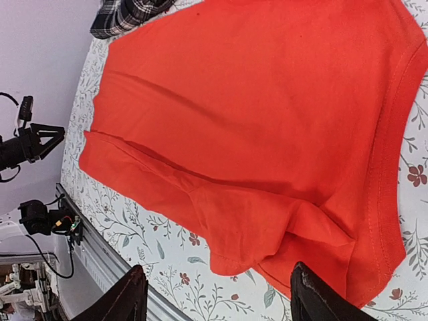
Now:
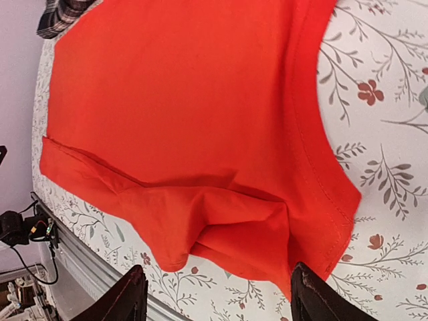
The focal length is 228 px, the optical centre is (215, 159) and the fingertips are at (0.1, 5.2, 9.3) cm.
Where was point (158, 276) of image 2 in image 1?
[194, 296]
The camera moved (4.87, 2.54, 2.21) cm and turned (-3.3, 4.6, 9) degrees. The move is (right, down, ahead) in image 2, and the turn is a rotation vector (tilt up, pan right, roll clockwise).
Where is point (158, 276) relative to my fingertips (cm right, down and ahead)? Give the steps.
In image 1: (194, 296)
Lens distortion: too large to triangulate
Estimated depth ~ 25.0 cm
Right of the camera ~ -7.0 cm
Down from the camera ~ 14.4 cm
From the fingertips = (right, down, depth) - fingertips = (-7.0, 14.4, 25.0) - (0.1, 5.2, 9.3) = (-7.1, 9.2, 15.7) cm
Between the fingers? no
